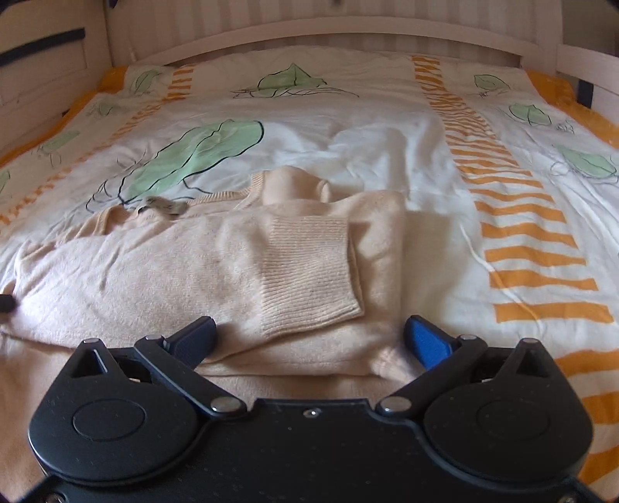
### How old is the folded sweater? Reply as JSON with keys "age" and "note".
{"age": null, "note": "can't tell from the photo"}

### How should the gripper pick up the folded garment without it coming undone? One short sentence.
Pinch through all the folded layers with a gentle grip and lift slowly.

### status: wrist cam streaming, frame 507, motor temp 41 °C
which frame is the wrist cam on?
Frame 507

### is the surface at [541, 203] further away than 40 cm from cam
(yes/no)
no

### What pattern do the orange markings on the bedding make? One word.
Stripes

